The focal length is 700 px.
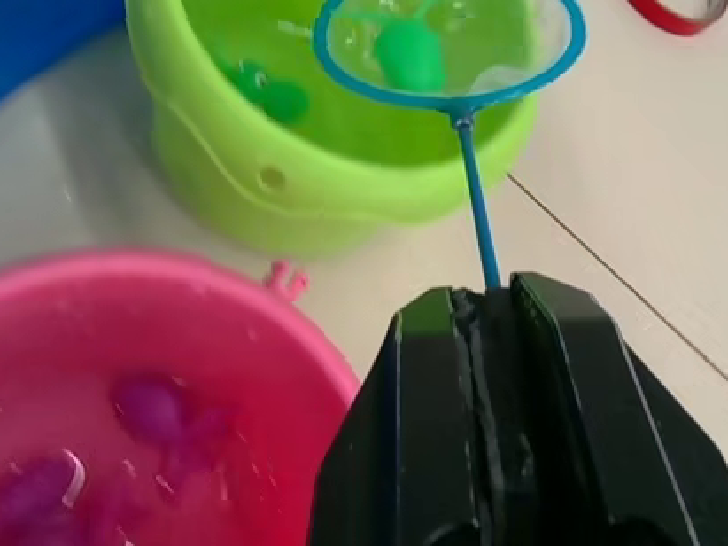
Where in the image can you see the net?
[449, 25]

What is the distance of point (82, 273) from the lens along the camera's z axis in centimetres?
16.3

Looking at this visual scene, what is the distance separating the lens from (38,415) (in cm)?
19.7

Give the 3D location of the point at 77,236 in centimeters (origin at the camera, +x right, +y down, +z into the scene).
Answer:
(-9.1, -1.2, 23.3)

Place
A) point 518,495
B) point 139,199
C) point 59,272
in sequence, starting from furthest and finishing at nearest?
1. point 139,199
2. point 59,272
3. point 518,495

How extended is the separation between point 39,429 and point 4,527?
2.5 centimetres

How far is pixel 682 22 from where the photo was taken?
1.225ft

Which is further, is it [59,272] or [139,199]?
[139,199]

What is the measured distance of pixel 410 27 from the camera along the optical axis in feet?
0.617

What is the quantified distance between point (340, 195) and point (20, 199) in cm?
11.4

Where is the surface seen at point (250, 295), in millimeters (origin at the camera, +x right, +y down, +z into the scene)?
(-28, 5, 176)

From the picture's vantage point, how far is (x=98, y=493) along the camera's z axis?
20.2 cm

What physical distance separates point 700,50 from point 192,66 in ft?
1.086

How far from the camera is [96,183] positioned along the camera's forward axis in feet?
0.791

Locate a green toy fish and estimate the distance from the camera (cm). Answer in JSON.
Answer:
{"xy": [410, 54], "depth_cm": 18.4}

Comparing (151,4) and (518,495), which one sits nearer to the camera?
(518,495)

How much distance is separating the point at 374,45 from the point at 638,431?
146 millimetres

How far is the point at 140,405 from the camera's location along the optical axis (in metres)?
0.205

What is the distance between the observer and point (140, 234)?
240 millimetres
